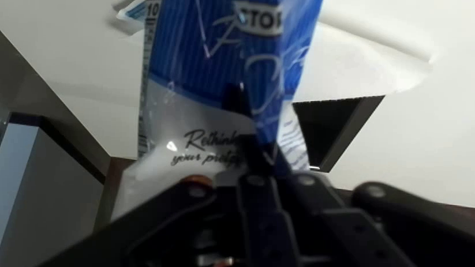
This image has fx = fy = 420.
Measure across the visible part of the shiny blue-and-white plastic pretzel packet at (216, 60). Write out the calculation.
Real size ≈ 5.7 cm
Edges: (143, 52), (301, 71)
Size in pixels = √((301 - 143)² + (71 - 52)²) = 159 px
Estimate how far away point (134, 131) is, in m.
0.659
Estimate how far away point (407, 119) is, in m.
0.474
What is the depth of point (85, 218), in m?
4.029
